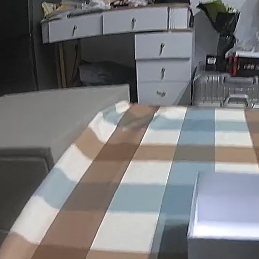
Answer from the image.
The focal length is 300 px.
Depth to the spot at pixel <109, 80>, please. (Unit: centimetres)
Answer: 203.5 centimetres
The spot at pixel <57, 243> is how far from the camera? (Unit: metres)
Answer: 0.294 metres
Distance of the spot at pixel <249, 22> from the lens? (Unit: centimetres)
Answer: 192.9 centimetres
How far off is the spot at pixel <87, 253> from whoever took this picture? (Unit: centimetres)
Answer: 27.4 centimetres
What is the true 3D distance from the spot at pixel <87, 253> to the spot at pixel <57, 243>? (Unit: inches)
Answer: 1.6 inches
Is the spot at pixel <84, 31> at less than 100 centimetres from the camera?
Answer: no
